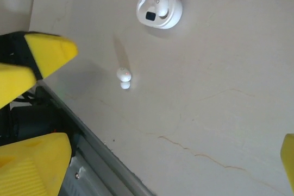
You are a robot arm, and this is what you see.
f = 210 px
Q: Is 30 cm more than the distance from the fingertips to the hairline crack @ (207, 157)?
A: yes
